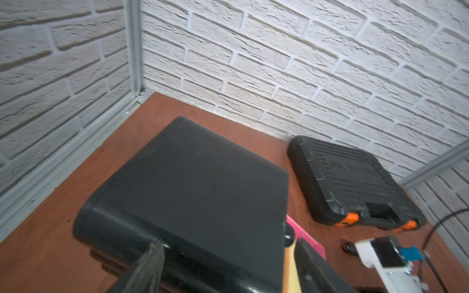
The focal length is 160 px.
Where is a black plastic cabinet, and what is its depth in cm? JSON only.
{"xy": [190, 190], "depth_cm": 15.5}
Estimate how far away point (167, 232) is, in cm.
12.0
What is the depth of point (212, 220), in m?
0.141
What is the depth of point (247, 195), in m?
0.176
